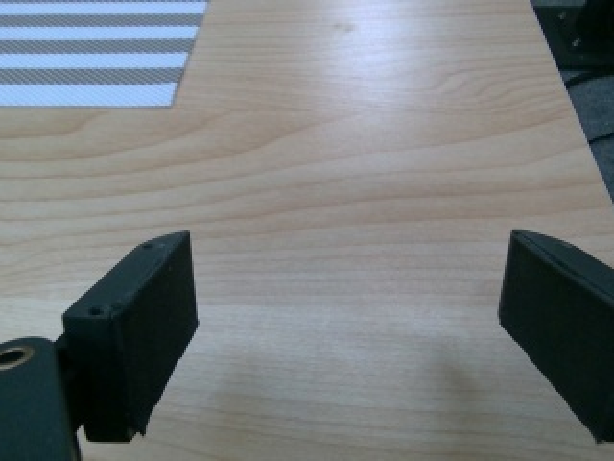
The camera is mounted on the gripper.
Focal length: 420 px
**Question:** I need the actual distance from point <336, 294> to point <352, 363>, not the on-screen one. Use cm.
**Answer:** Close to 2.2 cm.

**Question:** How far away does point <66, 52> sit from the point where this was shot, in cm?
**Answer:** Around 20.5 cm.

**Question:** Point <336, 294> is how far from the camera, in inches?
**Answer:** Maybe 5.1 in.

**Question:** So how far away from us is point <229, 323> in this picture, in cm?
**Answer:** It's 12.7 cm away.

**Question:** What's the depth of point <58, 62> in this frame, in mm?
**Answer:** That's 201 mm.

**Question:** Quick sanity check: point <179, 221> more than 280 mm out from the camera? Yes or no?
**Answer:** no

